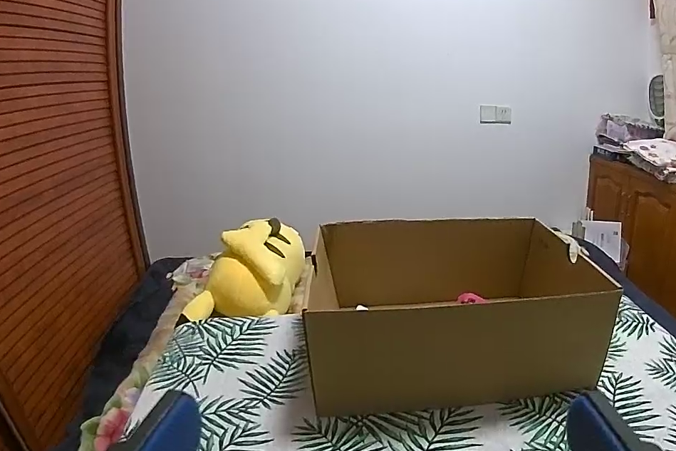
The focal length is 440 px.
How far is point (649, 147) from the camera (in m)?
1.747
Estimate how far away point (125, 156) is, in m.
1.068
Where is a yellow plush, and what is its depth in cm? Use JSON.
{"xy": [253, 280], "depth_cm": 104.1}
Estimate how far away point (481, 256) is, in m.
0.614
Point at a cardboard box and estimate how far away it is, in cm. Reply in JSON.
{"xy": [419, 348], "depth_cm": 38.7}
